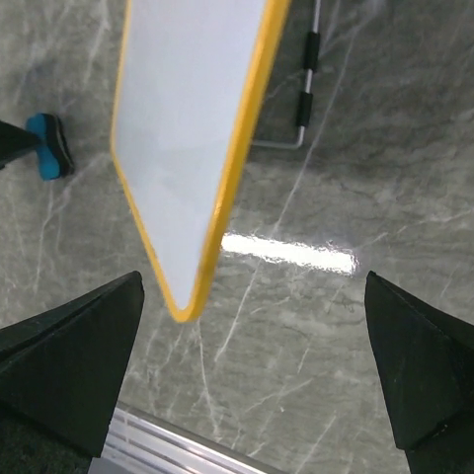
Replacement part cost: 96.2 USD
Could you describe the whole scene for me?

A white board with a yellow-orange rim is tilted above a dark grey, marble-patterned surface, with a metal wire frame behind it. A blue and black object sits at the left beside a dark pointed tip, and two dark gripper fingers reach in from the lower corners. A bright strip of light reflects off the shiny surface.

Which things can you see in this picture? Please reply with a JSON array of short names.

["white board with yellow-orange rim", "blue and black object", "metal wire frame with black sleeves", "dark gripper fingers", "grey marble-patterned surface", "silver metallic strip"]

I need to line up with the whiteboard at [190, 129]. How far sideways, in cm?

left 3.0 centimeters

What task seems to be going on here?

Possibly wiping a whiteboard

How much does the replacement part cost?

96.2 USD

